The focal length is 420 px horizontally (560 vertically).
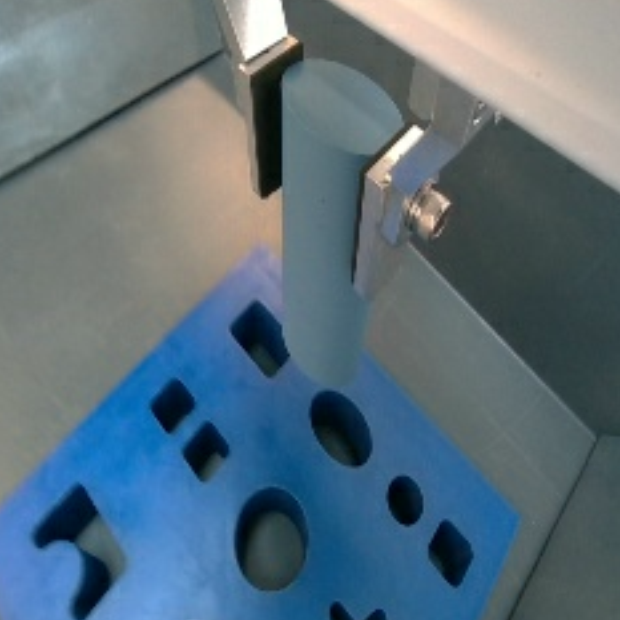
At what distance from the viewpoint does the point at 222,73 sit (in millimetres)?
480

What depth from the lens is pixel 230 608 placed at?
0.22 meters

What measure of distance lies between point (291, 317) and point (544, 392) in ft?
0.90

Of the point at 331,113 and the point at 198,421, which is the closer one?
the point at 331,113

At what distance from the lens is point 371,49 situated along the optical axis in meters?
0.36

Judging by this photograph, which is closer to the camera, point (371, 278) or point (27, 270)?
point (371, 278)

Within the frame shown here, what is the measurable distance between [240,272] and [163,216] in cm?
12.5

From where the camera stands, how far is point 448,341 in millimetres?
360

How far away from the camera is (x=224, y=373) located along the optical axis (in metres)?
0.28

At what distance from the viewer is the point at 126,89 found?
1.442 feet

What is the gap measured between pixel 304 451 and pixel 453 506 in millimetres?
95

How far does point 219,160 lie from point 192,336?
18.9 cm

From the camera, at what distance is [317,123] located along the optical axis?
0.390ft

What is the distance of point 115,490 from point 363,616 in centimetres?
15.1

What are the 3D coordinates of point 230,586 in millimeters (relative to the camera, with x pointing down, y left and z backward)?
(114, 44, -228)

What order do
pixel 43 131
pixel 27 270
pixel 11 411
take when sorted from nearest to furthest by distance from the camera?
pixel 11 411 < pixel 27 270 < pixel 43 131

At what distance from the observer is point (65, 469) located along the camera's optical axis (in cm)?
24.4

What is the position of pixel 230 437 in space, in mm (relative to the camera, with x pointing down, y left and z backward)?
(60, 50, -261)

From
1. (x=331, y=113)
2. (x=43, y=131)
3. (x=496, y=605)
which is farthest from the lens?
(x=43, y=131)

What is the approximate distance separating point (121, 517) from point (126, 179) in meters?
0.26

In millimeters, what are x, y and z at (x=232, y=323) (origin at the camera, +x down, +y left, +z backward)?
(7, 55, -294)

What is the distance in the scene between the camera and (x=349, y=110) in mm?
123

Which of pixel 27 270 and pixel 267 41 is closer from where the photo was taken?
pixel 267 41
